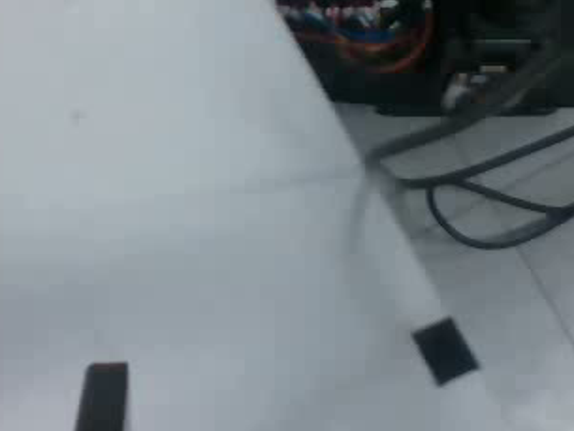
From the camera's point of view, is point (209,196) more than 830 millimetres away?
No.
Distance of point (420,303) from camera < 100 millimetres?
No.
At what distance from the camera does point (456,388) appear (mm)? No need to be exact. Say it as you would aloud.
Three hundred thirty-six millimetres.
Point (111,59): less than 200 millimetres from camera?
No.
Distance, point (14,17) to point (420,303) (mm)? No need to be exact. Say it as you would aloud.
One hundred forty-six millimetres.
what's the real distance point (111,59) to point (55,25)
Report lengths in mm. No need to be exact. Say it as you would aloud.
Twenty millimetres.
